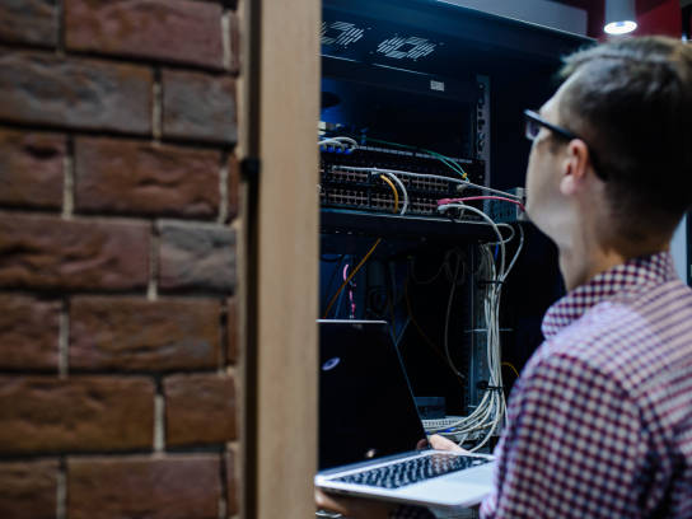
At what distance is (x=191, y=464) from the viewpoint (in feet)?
1.73

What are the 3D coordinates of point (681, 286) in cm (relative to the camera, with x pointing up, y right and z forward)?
(-3, 40, 78)

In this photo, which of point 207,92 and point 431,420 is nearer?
point 207,92

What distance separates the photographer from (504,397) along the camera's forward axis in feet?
5.79

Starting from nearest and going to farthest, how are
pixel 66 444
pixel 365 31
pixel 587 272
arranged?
pixel 66 444
pixel 587 272
pixel 365 31

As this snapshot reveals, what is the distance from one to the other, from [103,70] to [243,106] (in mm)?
119

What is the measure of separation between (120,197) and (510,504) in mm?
496

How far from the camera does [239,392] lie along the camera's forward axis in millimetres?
558

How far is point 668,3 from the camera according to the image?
339 cm

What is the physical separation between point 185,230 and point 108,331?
10 centimetres

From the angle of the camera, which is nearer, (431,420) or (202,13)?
(202,13)

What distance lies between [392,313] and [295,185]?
1381 mm

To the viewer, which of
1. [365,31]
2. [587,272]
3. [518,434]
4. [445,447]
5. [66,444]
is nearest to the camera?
[66,444]

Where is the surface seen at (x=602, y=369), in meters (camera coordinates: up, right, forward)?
(-0.11, 0.26, 0.65)

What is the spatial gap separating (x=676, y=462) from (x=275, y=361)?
0.43 m

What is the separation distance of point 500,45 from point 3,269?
1.40 metres

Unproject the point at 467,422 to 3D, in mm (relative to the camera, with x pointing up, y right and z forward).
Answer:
(-428, 318, 1701)

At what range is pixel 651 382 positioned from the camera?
0.65m

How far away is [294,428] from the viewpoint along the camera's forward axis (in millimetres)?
566

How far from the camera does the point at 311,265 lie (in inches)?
23.2

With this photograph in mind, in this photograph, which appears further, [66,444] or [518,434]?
[518,434]

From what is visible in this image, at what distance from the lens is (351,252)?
6.04 feet

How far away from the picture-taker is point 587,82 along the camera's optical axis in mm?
831
